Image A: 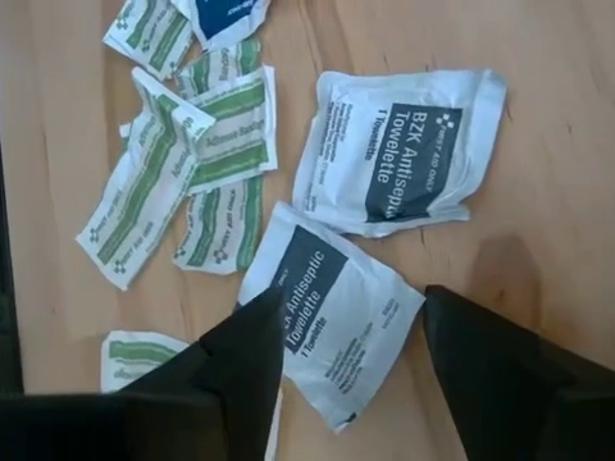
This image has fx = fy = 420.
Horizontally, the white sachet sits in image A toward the right.
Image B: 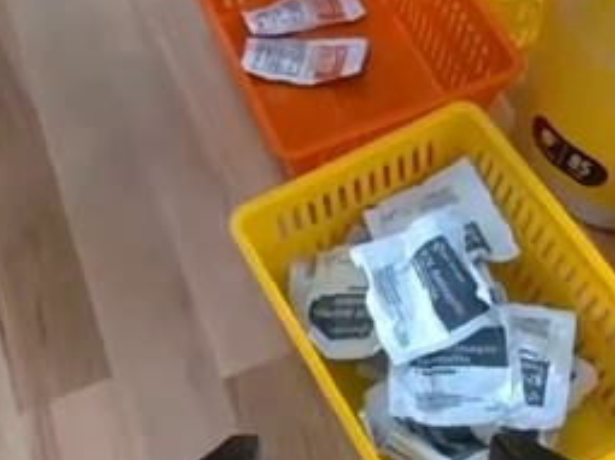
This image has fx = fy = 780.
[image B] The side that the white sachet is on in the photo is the right.
